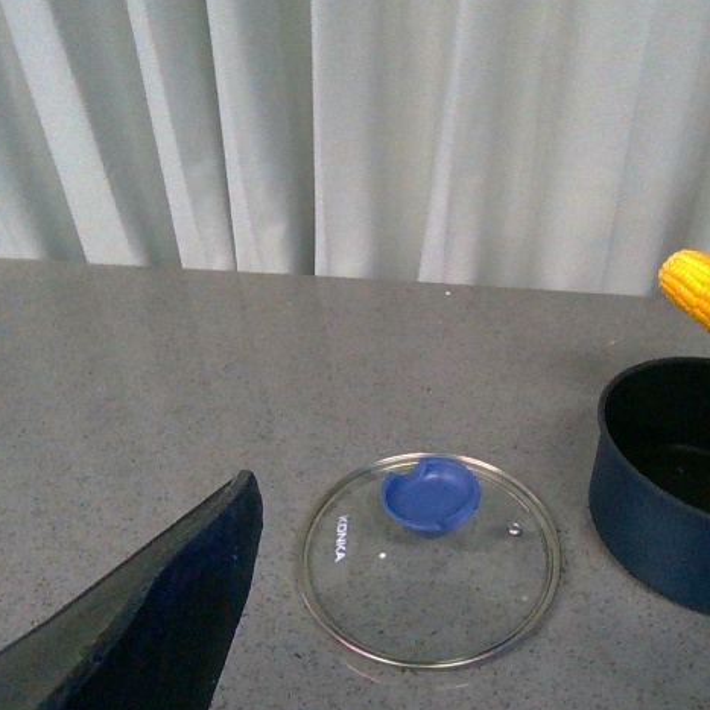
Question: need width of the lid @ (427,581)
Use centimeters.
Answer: 16.5

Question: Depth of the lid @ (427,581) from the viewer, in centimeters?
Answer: 37.1

